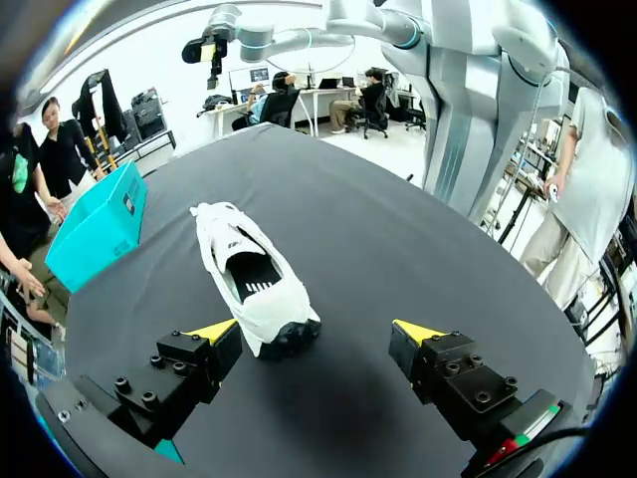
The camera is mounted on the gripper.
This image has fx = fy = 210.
[request] Estimate depth: the sneaker at (250, 280). Report lengths in m. Tell me briefly.
[reply] The sneaker at (250, 280) sits 0.257 m from the camera.
[request] closer to camera: the spot at pixel (338, 258) or the spot at pixel (376, 331)? Use a full sentence.
[reply] Of the two, the spot at pixel (338, 258) and the spot at pixel (376, 331), the one nearest the camera is the spot at pixel (376, 331).
[request] how far away is the spot at pixel (274, 103) from the camera in this shot
Report lengths in m. Use a full sentence.
[reply] From the lens, the spot at pixel (274, 103) is about 1.811 m away.
[request] I'd like to know the distance between the spot at pixel (335, 71) and the sneaker at (250, 280). Report lengths in m. Use a full sentence.
[reply] The estimated distance from the sneaker at (250, 280) to the spot at pixel (335, 71) is 3.931 m.
[request] Depth reading at the spot at pixel (222, 106), in m? Use a full sentence.
[reply] Looking through the camera, the spot at pixel (222, 106) is about 2.006 m away.
[request] depth of the spot at pixel (335, 71)
Report lengths in m. Use a full sentence.
[reply] Seen from the camera, the spot at pixel (335, 71) lies at a depth of 2.722 m.
[request] How far into the scene is the spot at pixel (448, 173), counting from the camera, in m? Use a full sentence.
[reply] The spot at pixel (448, 173) lies at roughly 0.609 m from the camera.
[request] What depth would a depth sensor at the camera report for the spot at pixel (462, 306), in m? Use a full sentence.
[reply] Judging by eye, the spot at pixel (462, 306) is 0.251 m from the camera.
